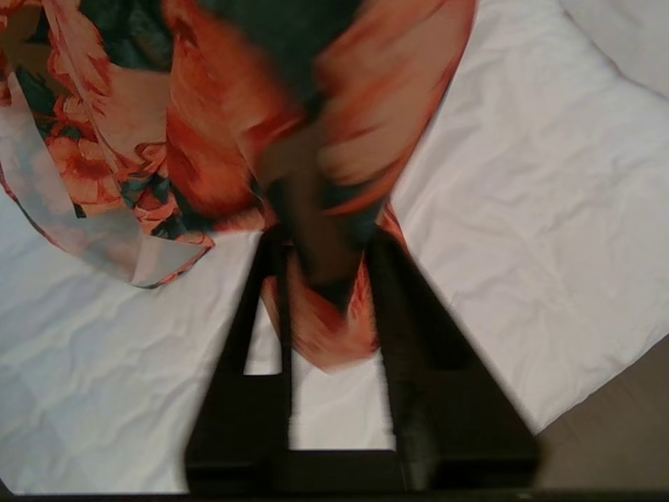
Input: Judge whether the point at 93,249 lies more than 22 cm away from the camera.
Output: Yes.
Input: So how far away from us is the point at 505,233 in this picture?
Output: Approximately 64.9 cm.
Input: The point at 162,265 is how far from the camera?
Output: Approximately 54.7 cm.
